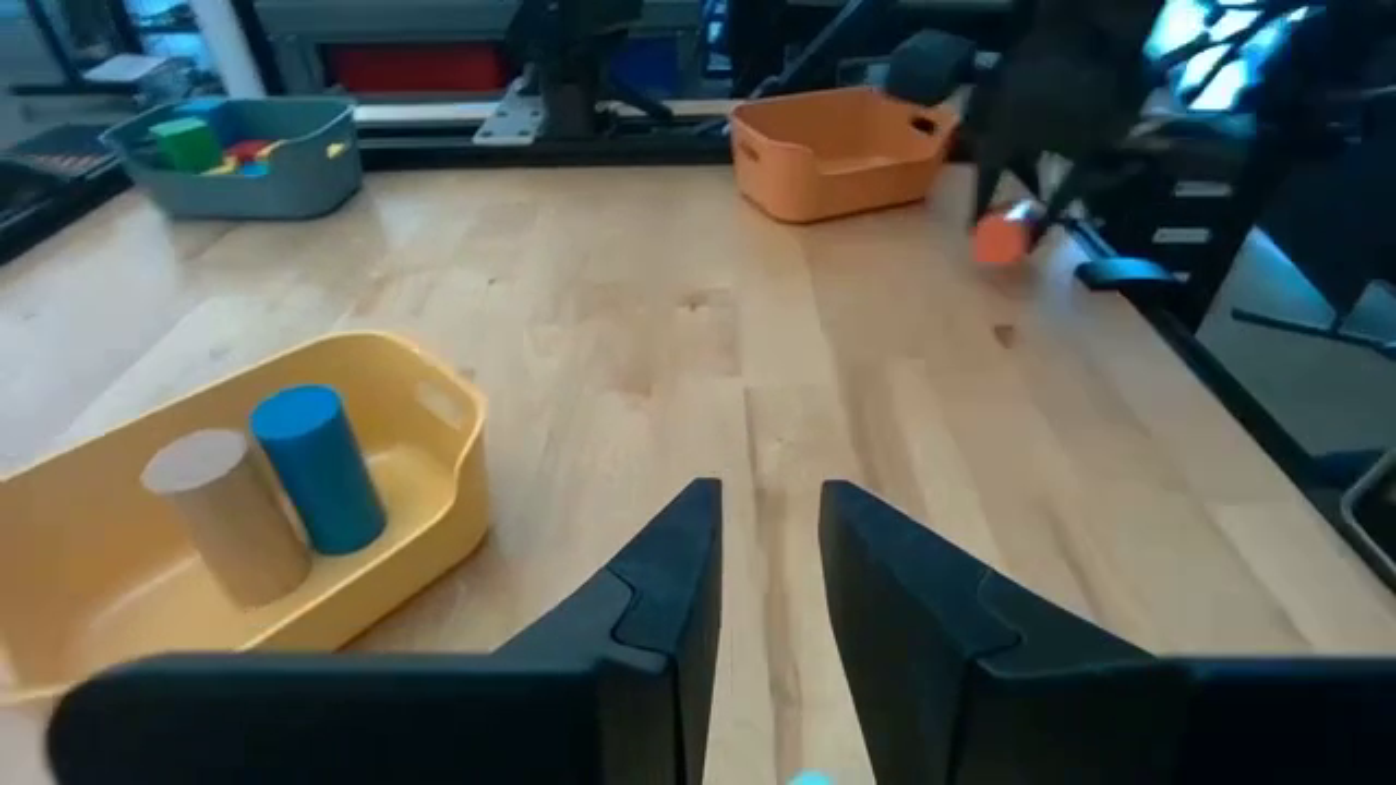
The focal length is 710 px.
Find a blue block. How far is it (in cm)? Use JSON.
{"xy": [302, 432], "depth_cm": 24.0}
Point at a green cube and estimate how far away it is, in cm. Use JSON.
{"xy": [186, 140], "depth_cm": 49.1}
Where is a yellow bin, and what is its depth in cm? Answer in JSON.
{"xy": [114, 598], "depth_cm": 25.8}
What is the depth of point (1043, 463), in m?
0.313
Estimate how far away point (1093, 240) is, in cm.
48.3
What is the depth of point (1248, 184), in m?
0.599
